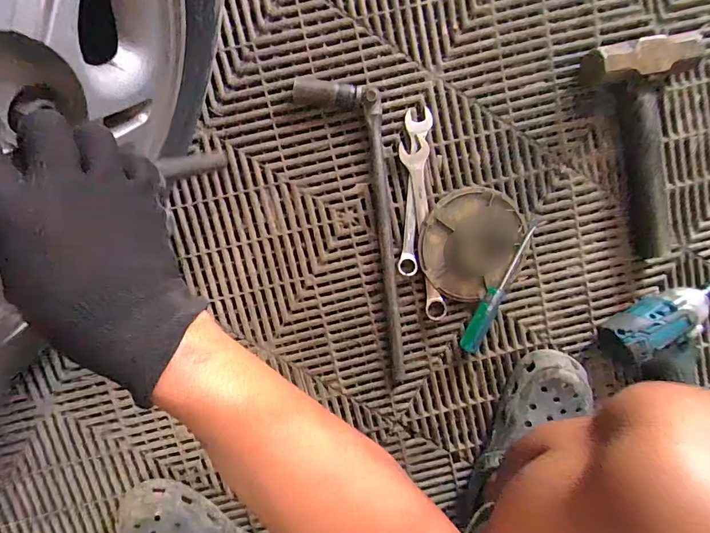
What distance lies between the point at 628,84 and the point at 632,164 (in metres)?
0.10

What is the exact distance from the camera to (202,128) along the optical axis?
1.620ft

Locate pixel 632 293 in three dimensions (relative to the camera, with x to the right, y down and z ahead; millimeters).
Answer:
(368, 35, 543)

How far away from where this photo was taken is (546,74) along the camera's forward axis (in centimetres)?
49.5

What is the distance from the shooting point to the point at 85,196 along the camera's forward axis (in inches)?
8.30

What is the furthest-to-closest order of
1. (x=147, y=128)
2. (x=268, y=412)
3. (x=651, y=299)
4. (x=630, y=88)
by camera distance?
1. (x=651, y=299)
2. (x=630, y=88)
3. (x=147, y=128)
4. (x=268, y=412)

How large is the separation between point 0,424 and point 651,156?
863 mm

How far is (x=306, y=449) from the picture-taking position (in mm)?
249

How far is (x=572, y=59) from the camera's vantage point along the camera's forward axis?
487 millimetres

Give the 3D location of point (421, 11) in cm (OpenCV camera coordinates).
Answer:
(7.8, -30.0, 48.2)

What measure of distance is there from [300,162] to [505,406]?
1.339 ft

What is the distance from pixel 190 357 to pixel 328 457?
4.23 inches

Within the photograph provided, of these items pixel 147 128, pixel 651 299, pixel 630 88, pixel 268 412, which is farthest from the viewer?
pixel 651 299

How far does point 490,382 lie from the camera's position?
558mm

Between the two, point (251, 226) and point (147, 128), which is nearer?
point (147, 128)

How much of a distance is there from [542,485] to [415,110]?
41.5cm

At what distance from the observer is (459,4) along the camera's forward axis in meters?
0.48

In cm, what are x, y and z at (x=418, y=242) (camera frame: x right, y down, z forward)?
(8.0, -3.0, 51.3)

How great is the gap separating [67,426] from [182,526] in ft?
0.64

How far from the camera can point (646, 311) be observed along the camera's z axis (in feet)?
1.66

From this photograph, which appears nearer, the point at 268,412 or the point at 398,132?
the point at 268,412

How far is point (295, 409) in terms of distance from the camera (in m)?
0.26

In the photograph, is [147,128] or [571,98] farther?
[571,98]
